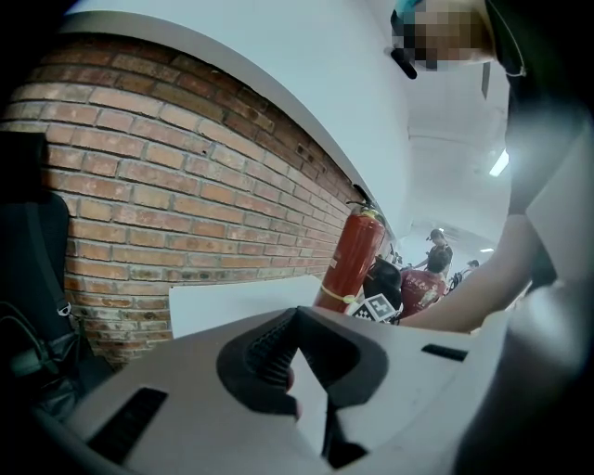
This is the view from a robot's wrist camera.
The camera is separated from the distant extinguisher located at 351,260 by 41.7 cm.
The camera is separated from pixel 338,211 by 94.4 cm.
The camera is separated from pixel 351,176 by 78.2 cm.
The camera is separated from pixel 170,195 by 30.7 cm.
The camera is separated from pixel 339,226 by 102.0 cm.
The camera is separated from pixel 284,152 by 51.5 cm.
